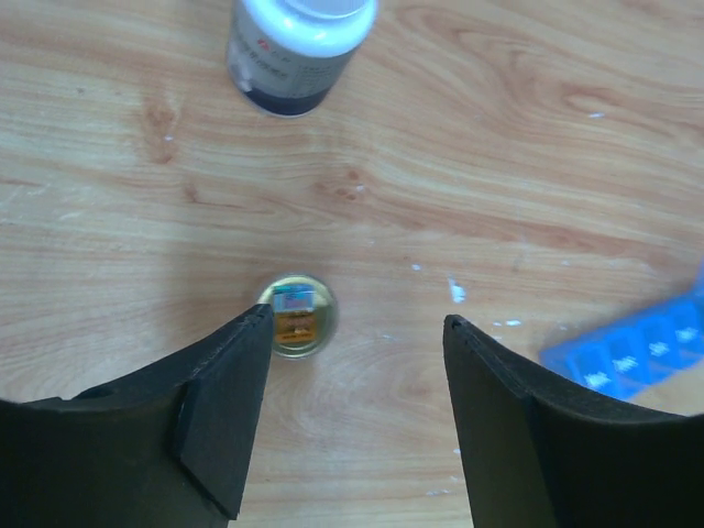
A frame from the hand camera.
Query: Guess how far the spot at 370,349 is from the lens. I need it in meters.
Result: 0.218 m.
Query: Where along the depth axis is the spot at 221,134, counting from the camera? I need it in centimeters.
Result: 19.8 cm.
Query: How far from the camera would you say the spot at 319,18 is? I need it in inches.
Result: 5.5 in.
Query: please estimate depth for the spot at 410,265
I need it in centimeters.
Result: 22.8 cm.
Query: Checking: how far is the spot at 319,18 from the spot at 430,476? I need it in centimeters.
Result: 21.6 cm.
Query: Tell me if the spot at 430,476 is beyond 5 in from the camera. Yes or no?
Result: Yes.
